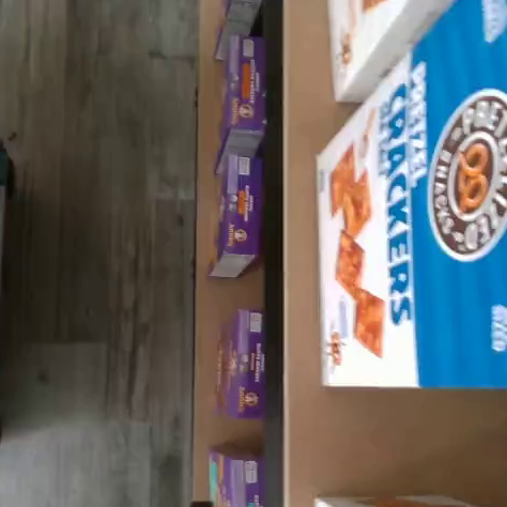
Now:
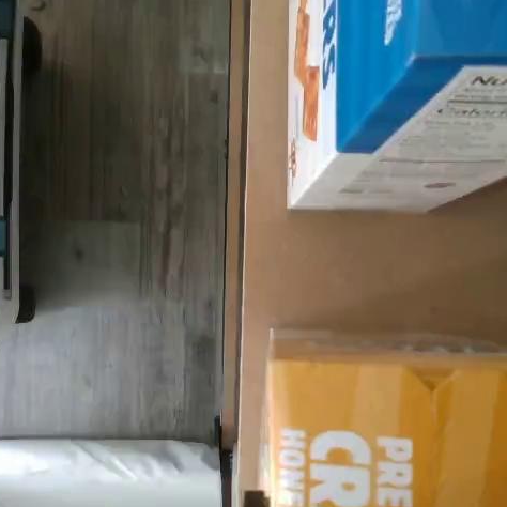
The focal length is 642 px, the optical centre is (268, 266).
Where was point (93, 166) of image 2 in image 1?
[60, 288]
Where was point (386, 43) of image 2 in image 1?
[496, 349]
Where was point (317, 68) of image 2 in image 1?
[380, 300]
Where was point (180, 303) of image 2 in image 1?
[146, 423]
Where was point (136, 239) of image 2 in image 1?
[102, 359]
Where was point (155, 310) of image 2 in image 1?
[121, 432]
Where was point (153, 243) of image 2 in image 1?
[119, 363]
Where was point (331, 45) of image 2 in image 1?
[403, 296]
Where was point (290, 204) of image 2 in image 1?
[327, 382]
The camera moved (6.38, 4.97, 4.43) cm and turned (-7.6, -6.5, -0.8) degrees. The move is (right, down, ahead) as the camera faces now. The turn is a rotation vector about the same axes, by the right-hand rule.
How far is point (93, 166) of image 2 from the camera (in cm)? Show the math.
Match in image 1: (60, 288)
Lens distortion: small
With the camera's turn undone = (60, 288) rotated by (7.6, 6.5, 0.8) degrees = (138, 201)
Parallax in x = 138 − 93 = 45 px
Pixels from centre = 138 − 268 = -130 px
Depth = (focal length × move right − pixels from centre × move ahead) / parallax = (642 × 6.38 − (-130) × 4.43) / 45 = (4095.96 − (-575.9)) / 45 = 4671.86 / 45 = 103.8 cm
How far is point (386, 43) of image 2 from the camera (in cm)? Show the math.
Match in image 1: (496, 349)
Lens distortion: small
With the camera's turn undone = (496, 349) rotated by (7.6, 6.5, 0.8) degrees = (579, 269)
Parallax in y = 269 − 43 = 226 px
Pixels from centre = 269 − 266 = 3 px
Depth = (focal length × move down − pixels from centre × move ahead) / parallax = (642 × 4.97 − 3 × 4.43) / 226 = (3190.74 − 13.29) / 226 = 3177.45 / 226 = 14.1 cm
